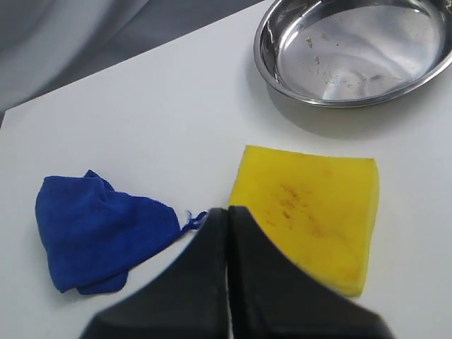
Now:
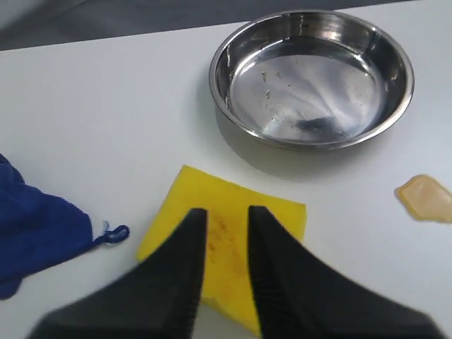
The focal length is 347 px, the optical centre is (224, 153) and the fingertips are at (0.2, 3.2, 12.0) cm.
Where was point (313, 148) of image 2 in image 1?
[375, 101]
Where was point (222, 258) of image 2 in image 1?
[299, 224]
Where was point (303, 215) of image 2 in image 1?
[373, 169]
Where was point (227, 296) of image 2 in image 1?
[309, 258]
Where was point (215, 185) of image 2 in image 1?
[280, 158]
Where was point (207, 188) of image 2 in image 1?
[273, 161]
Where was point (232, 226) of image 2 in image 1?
[303, 193]
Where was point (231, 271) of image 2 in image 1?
[309, 234]
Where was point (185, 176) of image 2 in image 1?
[249, 155]
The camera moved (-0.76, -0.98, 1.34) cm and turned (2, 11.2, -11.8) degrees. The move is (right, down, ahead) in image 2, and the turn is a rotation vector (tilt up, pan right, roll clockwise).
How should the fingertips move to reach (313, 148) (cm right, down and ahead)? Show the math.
Same point in image 1: (375, 101)
Lens distortion: small
Corrected for the turn = (375, 101) rotated by (-2, -11.2, 11.8) degrees = (305, 139)
Disparity in y = 139 - 148 = -9 px, too small to triangulate
Depth ≈ 36.5 cm
Right of the camera = (x - centre x) · depth / focal length = (313 - 224) · 36.5 / 347 = 9.4 cm
Down from the camera = (y - centre y) · depth / focal length = (148 - 153) · 36.5 / 347 = -0.5 cm
From the fingertips = (right, down, depth) - fingertips = (9.4, -0.5, 36.5) - (0.2, 3.2, 12.0) = (9.2, -3.7, 24.5) cm
Would closing now pinch that exact spot? no
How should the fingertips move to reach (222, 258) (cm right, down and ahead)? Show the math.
Same point in image 1: (299, 224)
Lens distortion: small
Corrected for the turn = (299, 224) rotated by (-2, -11.2, 11.8) degrees = (214, 242)
Disparity in y = 242 - 258 = -16 px
Pixels from centre = 242 - 153 = 89 px
Depth = (focal length · move down - pixels from centre · move ahead) / disparity = (347 · (-0.98) - 89 · 1.34) / (-16) = (-340.06 - 119.26) / (-16) = -459.32 / (-16) = 28.7 cm
Right of the camera = (x - centre x) · depth / focal length = (222 - 224) · 28.7 / 347 = -0.2 cm
Down from the camera = (y - centre y) · depth / focal length = (258 - 153) · 28.7 / 347 = 8.7 cm
From the fingertips = (right, down, depth) - fingertips = (-0.2, 8.7, 28.7) - (0.2, 3.2, 12.0) = (-0.4, 5.5, 16.7) cm
Would closing now pinch that exact spot? no
